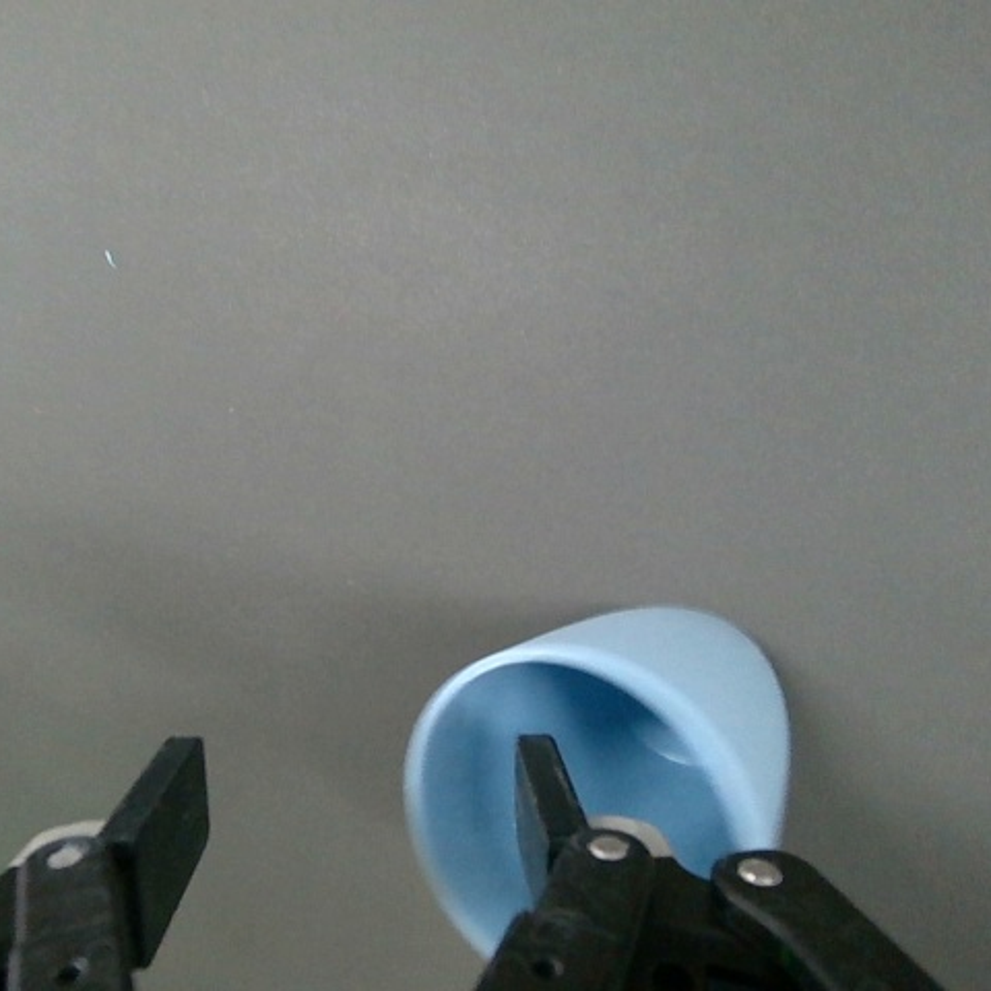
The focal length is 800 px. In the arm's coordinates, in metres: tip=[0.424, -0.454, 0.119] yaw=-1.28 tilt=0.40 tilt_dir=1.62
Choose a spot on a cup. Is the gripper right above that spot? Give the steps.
Cup: pixel (684, 682)
Spot straight below the gripper: (438, 744)
Gap right in the image ~ 0.060 m
Gap up in the image ~ 0.019 m
Image right, in the arm's axes = (cos(yaw), sin(yaw)) = (cos(-1.28), sin(-1.28)) = (0.287, -0.958)
Image up, in the arm's axes = (-sin(yaw), cos(yaw)) = (0.958, 0.287)
Move = gap right * image right + gap up * image up = 0.060 * (0.287, -0.958) + 0.019 * (0.958, 0.287) = (0.035, -0.052) m
New position = tip + move = (0.424, -0.454) + (0.035, -0.052) = (0.459, -0.506) m
Length of the move = sqrt(0.035**2 + (-0.052)**2) = 0.063 m
Lined up (within 0.02 m)? 0.063 >= 0.02, so no
